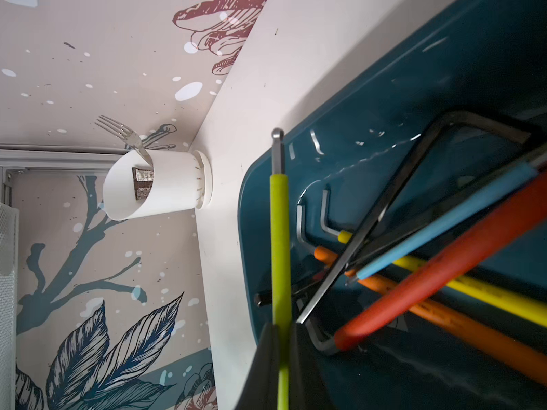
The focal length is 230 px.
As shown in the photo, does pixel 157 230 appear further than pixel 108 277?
Yes

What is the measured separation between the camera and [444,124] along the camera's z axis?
0.394 ft

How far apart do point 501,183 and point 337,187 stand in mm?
105

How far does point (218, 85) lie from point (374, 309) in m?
0.392

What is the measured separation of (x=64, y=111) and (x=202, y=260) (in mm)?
364

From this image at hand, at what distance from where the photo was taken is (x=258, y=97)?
297 mm

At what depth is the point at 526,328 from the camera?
10.3 centimetres

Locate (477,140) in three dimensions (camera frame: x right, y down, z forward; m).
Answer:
(0.104, -0.031, 0.113)

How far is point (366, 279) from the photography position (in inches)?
6.46

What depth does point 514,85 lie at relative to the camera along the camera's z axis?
0.318 ft

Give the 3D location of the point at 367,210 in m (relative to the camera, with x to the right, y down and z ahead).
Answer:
(0.071, 0.004, 0.170)

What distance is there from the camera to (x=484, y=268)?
0.378 ft

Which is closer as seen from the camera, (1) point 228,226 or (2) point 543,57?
(2) point 543,57

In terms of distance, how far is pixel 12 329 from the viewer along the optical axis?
404mm

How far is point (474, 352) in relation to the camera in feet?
0.396

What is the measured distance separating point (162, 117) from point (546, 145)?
1.712 ft

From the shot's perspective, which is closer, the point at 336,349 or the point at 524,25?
the point at 524,25
